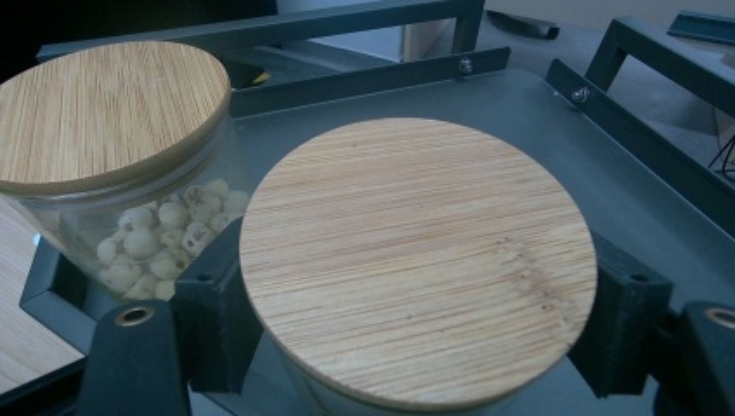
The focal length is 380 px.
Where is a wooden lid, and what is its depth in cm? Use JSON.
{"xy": [420, 267], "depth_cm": 5.4}
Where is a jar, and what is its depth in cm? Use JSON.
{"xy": [123, 170], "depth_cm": 7.7}
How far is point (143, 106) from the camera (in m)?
0.090
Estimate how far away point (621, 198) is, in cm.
18.0
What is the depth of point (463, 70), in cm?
23.9
